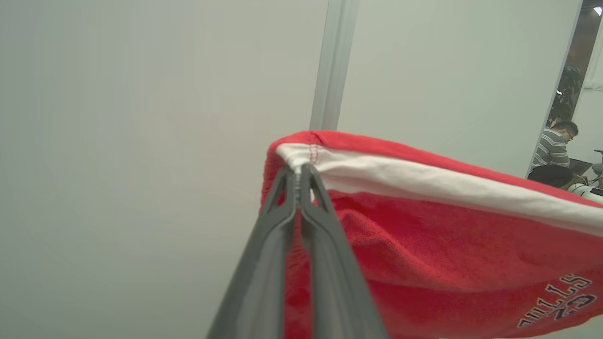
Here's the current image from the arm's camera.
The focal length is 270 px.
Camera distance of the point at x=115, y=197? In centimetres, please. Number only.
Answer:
38.4
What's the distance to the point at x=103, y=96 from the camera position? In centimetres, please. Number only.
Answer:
33.8
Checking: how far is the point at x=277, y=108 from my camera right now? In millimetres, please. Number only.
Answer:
472
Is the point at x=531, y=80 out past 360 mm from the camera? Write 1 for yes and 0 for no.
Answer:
1
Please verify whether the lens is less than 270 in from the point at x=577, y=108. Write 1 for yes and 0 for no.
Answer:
1
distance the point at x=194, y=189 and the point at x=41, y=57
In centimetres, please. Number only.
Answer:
26.7
